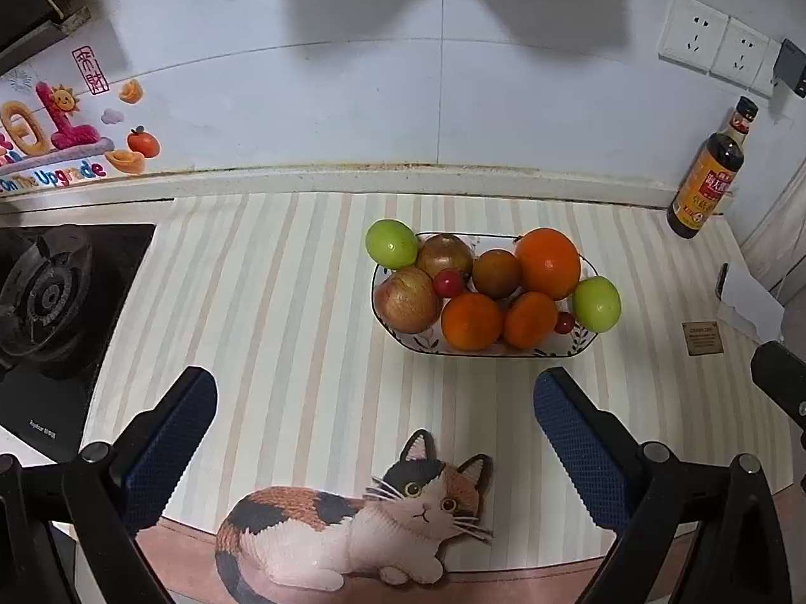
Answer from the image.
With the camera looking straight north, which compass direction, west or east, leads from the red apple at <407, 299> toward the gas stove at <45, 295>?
west
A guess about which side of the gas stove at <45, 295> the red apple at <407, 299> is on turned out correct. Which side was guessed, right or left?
right
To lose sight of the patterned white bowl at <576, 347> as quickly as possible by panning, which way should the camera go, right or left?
left
